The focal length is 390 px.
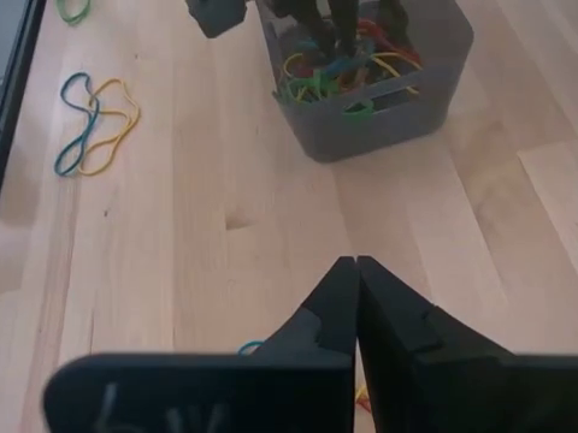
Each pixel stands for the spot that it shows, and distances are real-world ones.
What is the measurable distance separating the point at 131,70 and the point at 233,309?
11.91 inches

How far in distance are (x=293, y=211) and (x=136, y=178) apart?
0.155m

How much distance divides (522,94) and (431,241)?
0.503ft

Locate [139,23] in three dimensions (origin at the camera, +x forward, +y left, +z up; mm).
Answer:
(473, 178, 230)

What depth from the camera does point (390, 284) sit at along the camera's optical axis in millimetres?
85

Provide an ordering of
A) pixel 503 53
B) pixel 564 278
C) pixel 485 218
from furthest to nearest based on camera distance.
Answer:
pixel 503 53 > pixel 485 218 > pixel 564 278

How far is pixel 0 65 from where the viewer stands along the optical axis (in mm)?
491

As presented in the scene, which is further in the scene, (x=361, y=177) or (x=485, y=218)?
(x=361, y=177)

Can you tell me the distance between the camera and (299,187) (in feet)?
1.056

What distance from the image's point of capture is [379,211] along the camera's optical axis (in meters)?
0.296

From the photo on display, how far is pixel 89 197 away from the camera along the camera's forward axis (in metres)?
0.369

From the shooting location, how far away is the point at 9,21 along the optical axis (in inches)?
20.97

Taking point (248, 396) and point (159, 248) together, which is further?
point (159, 248)

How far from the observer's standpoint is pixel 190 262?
314mm

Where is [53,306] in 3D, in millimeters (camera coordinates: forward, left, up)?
(327, 190, -73)

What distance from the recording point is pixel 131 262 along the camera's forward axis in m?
0.327

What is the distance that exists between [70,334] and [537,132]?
1.301 ft

